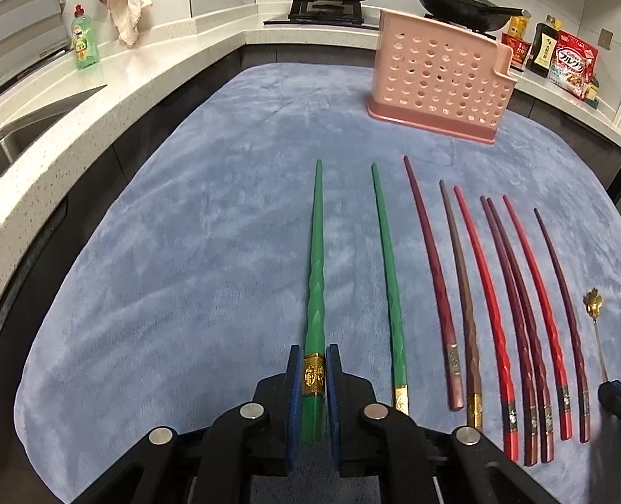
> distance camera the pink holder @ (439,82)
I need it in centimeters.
around 29.3 centimeters
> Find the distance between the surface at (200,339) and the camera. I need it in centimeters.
around 16.1 centimeters
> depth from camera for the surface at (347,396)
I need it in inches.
around 3.3 inches
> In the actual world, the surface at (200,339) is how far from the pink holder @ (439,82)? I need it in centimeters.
around 36.1 centimeters
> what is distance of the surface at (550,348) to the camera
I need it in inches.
around 6.3 inches
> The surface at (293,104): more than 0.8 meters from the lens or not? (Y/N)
N
